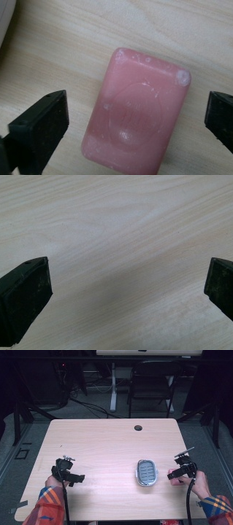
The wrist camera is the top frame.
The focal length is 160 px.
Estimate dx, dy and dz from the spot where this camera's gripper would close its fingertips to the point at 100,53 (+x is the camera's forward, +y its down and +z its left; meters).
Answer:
(0.016, -0.034, 0.025)

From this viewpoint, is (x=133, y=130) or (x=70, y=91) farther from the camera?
(x=70, y=91)

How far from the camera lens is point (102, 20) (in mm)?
127

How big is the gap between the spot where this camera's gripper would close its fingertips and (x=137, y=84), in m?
0.018

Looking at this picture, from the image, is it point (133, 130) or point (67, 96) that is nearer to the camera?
point (133, 130)

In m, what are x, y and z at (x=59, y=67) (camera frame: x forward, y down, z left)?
(0.132, -0.016, 0.047)

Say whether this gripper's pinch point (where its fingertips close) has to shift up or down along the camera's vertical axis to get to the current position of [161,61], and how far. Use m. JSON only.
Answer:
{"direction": "up", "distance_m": 0.022}

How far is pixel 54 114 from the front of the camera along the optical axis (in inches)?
2.97

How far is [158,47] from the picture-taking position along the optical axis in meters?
0.123

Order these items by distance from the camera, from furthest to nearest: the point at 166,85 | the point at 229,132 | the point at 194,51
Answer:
the point at 194,51
the point at 166,85
the point at 229,132

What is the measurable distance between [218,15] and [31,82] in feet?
0.518

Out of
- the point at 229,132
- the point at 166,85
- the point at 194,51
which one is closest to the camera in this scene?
the point at 229,132

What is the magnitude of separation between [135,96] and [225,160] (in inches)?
3.64

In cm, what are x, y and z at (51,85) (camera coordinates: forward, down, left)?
(13.3, -0.2, 5.4)

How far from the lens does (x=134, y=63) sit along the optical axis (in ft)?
0.315

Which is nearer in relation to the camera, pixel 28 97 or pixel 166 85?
pixel 166 85

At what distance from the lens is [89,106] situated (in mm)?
130

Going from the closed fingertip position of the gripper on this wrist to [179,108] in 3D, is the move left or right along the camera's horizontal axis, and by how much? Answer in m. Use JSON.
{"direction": "right", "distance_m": 0.026}

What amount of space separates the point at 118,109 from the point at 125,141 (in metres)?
0.020

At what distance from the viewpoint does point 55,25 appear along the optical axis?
0.131 m

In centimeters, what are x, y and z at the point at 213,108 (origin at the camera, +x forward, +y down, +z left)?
(8.2, 1.1, -5.1)

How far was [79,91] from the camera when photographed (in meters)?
0.130

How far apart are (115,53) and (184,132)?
3.21 inches

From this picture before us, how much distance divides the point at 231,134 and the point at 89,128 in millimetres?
76

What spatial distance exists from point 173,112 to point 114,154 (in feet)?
0.145

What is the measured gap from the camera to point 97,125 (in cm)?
9.9

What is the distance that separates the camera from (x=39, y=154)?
6.3 cm
